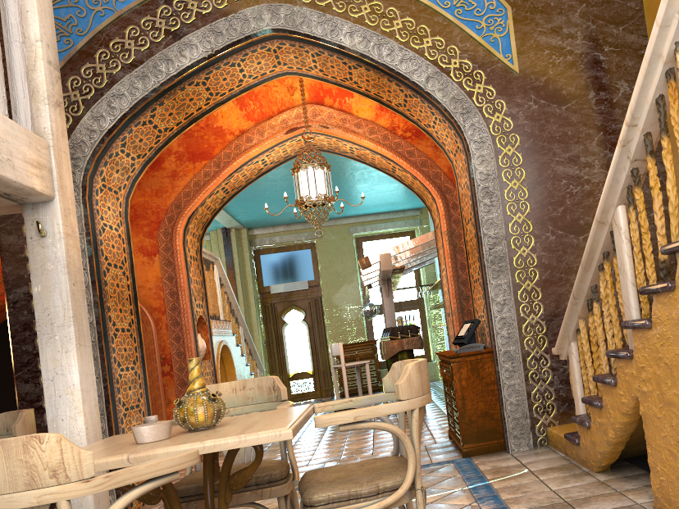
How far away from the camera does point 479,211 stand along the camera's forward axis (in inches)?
267

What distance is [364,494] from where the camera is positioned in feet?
10.2

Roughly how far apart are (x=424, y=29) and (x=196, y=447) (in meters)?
5.40

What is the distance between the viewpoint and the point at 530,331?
265 inches

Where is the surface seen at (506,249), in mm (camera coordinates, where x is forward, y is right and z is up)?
(6732, 1626, 57)

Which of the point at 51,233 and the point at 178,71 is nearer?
the point at 51,233

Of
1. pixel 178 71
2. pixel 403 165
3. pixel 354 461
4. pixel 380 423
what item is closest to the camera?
pixel 380 423

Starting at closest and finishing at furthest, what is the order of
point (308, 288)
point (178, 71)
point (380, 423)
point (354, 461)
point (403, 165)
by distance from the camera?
point (380, 423) → point (178, 71) → point (354, 461) → point (403, 165) → point (308, 288)

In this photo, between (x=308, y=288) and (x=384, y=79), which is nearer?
(x=384, y=79)

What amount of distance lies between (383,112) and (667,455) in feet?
24.5

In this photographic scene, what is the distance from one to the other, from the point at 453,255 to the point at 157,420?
721 cm

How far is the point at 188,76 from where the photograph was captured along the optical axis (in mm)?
7275

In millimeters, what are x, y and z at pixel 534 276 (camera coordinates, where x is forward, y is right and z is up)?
(6785, 1935, -211)

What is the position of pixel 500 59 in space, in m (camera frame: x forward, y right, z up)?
(7.04, 1.59, 1.98)

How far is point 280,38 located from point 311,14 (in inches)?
16.0

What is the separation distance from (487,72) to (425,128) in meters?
1.15

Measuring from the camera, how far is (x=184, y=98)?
7.64 metres

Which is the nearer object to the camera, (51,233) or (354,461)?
(51,233)

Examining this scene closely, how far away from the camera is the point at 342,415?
121 inches

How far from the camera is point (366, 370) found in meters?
11.9

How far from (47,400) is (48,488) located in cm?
264

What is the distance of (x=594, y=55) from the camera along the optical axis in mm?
7022

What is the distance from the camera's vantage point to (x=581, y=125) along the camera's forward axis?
694cm
